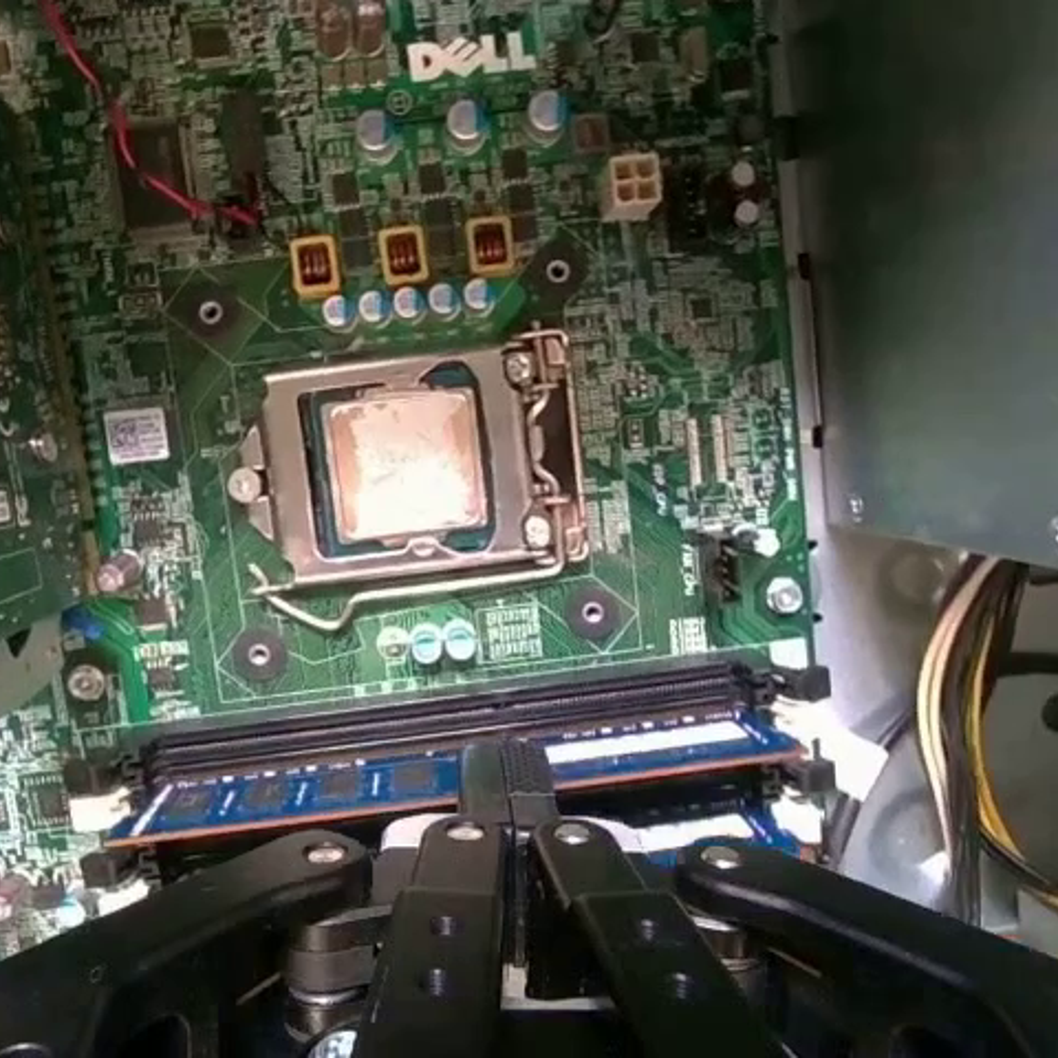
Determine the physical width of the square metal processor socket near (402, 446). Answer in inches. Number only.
1.3
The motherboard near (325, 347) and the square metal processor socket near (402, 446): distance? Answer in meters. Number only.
0.027
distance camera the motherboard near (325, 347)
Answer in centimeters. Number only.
18.6
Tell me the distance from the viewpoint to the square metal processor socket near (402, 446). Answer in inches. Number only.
7.3
